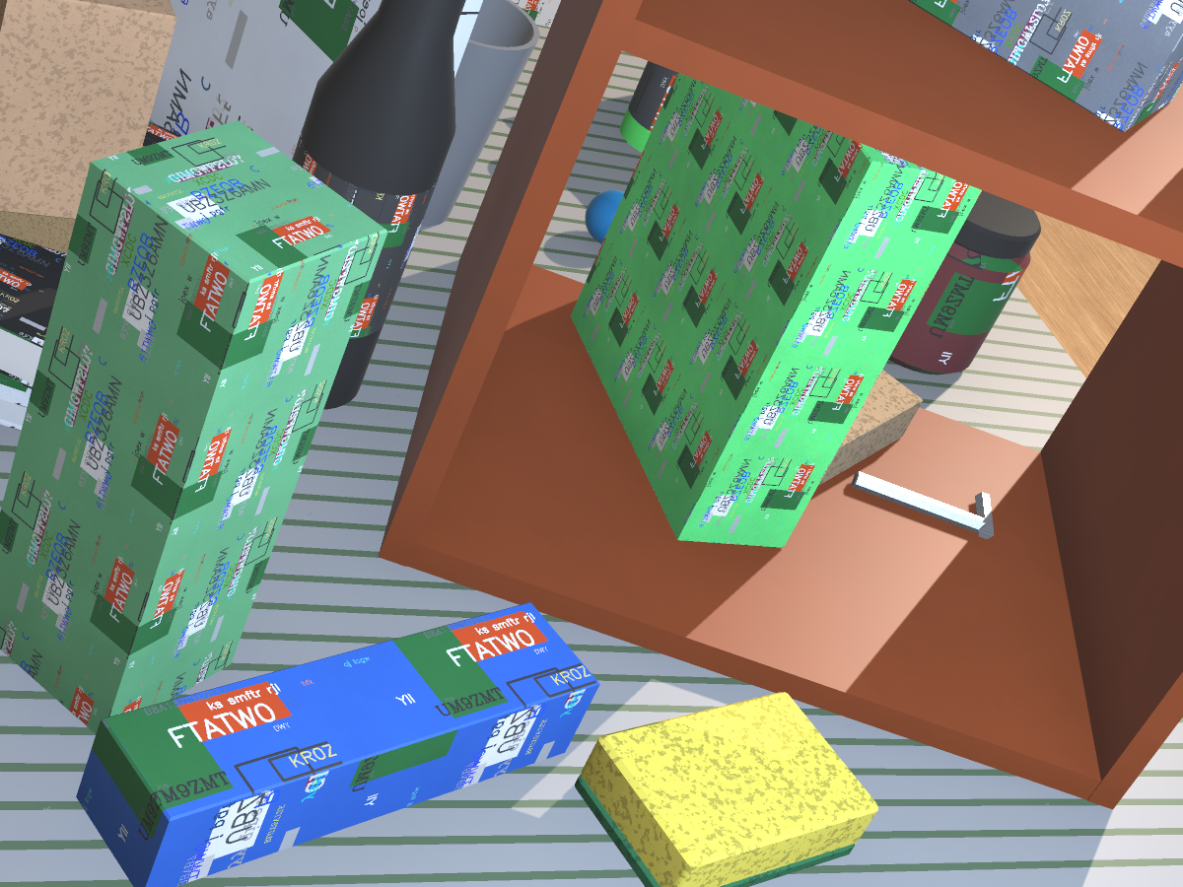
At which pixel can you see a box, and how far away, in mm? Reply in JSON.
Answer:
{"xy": [755, 304], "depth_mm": 845}

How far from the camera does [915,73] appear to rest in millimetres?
741

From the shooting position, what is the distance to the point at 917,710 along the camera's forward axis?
2.807 feet

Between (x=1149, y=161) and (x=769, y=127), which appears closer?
(x=1149, y=161)

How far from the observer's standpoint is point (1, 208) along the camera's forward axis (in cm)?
79.8

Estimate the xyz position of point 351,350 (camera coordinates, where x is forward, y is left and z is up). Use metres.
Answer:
(0.874, 0.104, 0.040)

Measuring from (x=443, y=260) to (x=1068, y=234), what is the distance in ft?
8.00

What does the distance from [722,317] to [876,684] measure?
170 millimetres

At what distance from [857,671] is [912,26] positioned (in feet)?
0.89

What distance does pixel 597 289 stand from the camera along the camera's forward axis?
977mm

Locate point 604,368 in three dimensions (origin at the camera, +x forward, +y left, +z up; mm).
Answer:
(963, -6, 36)

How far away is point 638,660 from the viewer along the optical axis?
834 mm

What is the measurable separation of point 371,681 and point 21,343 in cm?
20.2

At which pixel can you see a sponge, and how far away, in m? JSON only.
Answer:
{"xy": [725, 795], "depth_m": 0.745}

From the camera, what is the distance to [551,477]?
0.89 meters

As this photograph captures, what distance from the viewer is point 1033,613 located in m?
0.95

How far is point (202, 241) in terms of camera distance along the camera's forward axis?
1.947 feet

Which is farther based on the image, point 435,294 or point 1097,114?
point 435,294

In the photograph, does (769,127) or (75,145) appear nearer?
(75,145)
